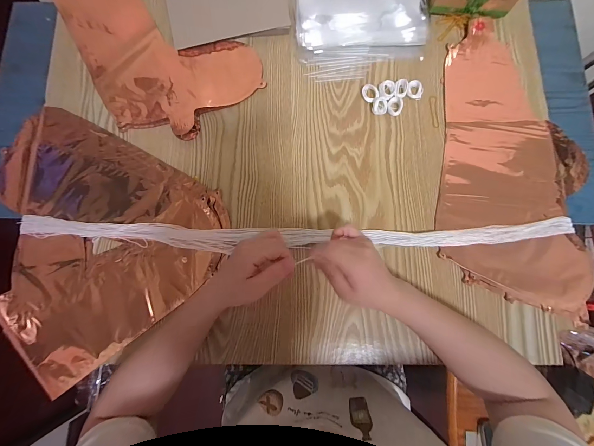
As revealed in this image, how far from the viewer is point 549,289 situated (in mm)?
370

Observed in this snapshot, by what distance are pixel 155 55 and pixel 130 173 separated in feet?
0.68

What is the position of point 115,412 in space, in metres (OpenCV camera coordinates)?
(-0.205, 0.214, 0.296)

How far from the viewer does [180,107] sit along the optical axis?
414 mm

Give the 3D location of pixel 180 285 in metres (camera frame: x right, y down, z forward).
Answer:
(-0.166, 0.089, 0.376)

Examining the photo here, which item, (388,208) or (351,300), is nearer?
(351,300)

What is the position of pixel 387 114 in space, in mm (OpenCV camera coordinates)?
(143, -171, 412)

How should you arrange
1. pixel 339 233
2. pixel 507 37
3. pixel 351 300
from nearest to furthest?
pixel 351 300, pixel 339 233, pixel 507 37

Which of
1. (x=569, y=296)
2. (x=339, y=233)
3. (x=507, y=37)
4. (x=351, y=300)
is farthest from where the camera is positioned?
(x=507, y=37)

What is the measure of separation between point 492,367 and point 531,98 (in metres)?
0.40

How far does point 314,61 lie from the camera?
1.403 feet

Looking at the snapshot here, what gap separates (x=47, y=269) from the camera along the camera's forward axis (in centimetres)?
37.1

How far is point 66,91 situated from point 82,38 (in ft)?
0.35

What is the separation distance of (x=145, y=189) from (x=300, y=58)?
1.058 feet

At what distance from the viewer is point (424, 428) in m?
0.31

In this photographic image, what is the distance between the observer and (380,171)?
399 millimetres

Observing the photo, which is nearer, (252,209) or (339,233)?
(339,233)

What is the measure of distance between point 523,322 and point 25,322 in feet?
2.26

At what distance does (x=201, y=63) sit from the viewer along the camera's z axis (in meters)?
0.44

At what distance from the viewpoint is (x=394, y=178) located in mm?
396

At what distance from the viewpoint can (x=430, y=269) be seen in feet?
1.23

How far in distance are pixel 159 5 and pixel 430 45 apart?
18.25 inches

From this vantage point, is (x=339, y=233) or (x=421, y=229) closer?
(x=339, y=233)
